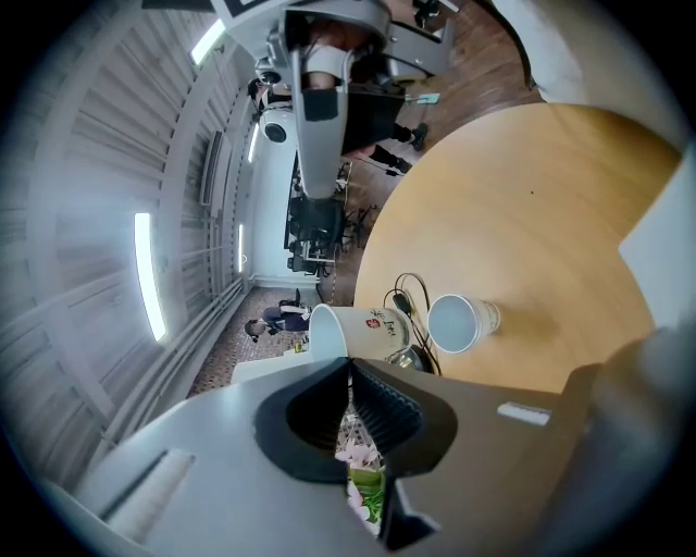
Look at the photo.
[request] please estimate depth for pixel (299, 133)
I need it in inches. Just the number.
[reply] 2.9
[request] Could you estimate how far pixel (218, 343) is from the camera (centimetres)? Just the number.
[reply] 226.8
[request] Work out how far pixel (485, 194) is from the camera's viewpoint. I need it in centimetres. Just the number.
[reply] 20.8
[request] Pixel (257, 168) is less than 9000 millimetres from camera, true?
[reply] yes
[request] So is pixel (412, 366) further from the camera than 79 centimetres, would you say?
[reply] no
